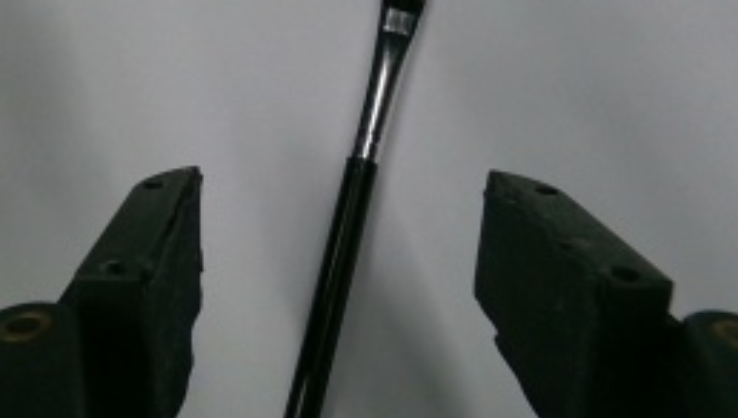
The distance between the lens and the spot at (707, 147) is 0.152 m.
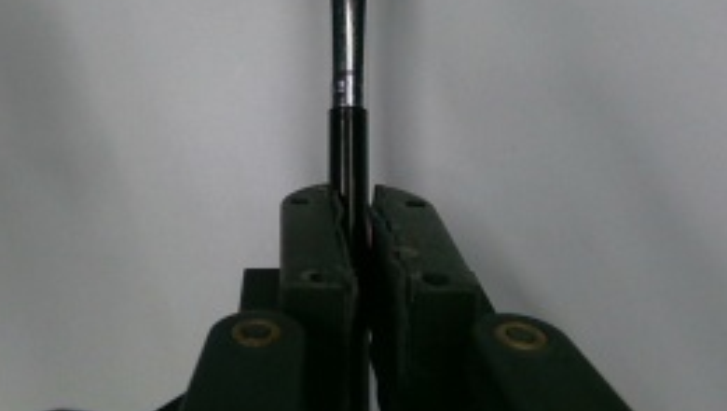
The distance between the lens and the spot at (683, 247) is 0.132 m.
